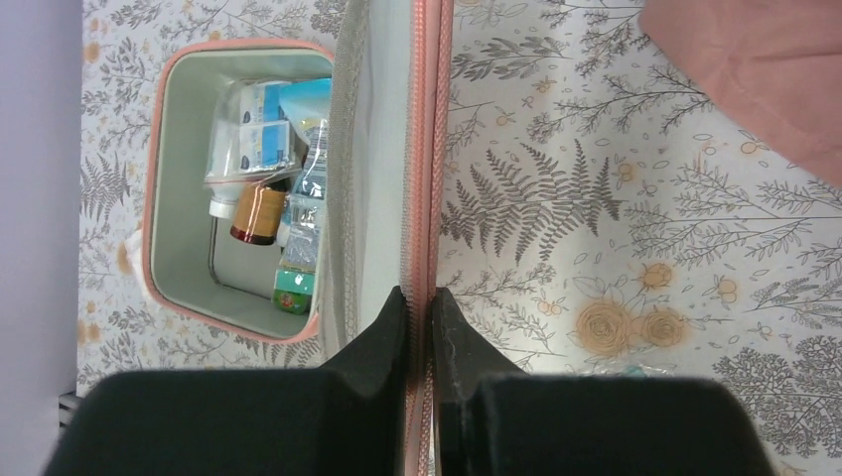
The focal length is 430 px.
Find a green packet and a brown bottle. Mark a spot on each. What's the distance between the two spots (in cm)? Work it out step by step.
Green packet: at (294, 288), depth ≈ 41.1 cm
Brown bottle: at (258, 211), depth ≈ 42.2 cm
Gap in the image plane ≈ 8.4 cm
Depth gap = 42.2 − 41.1 = 1.1 cm
Total distance = √(gap in the image plane² + depth gap²) = √(8.4² + 1.1²) = 8.5 cm
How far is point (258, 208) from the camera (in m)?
0.422
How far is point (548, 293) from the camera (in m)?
0.352
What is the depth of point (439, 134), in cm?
11.8
